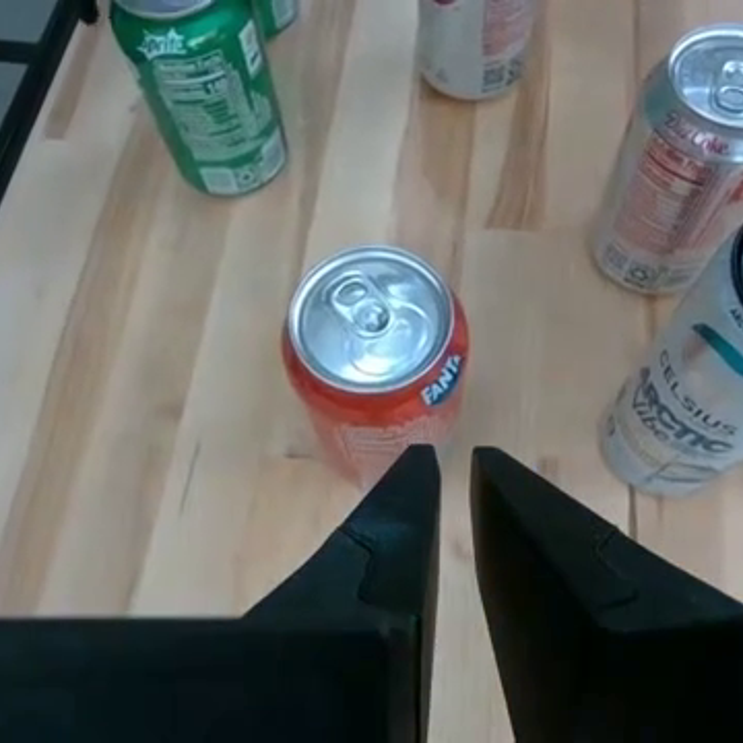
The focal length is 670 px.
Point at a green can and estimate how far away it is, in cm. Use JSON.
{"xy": [190, 44], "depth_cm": 29.0}
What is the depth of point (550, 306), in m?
0.354
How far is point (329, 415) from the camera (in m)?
0.225
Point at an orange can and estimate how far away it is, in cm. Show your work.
Pixel: (374, 347)
Opposite edges: (299, 394), (466, 317)
Size in pixels = sqrt((466 - 299)^2 + (394 - 317)^2) = 184 px
True size: about 6.1 cm
Distance = focal length * true size / size in pixels = 670 * 6.1 / 184 = 22.2 cm
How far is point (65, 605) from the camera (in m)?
0.303
